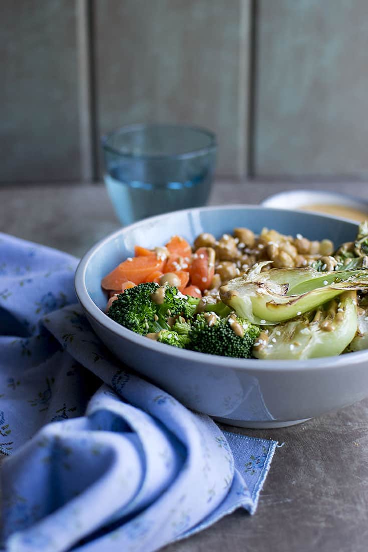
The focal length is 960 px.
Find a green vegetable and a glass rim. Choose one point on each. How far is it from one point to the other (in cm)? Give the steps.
Green vegetable: pixel (311, 332), depth: about 47.3 cm
Glass rim: pixel (164, 155), depth: about 81.8 cm
Offset across the image: about 15.4 cm
Depth offset = 81.8 - 47.3 = 34.5 cm
Straight-line distance = sqrt(offset across the image^2 + depth offset^2) = sqrt(15.4^2 + 34.5^2) = 37.8 cm
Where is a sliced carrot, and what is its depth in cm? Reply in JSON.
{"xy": [132, 271], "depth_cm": 54.4}
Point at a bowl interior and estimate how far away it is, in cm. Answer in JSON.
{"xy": [199, 225], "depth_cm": 60.7}
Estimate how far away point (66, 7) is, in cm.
89.6
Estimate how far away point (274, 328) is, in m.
0.489
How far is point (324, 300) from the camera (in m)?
0.491
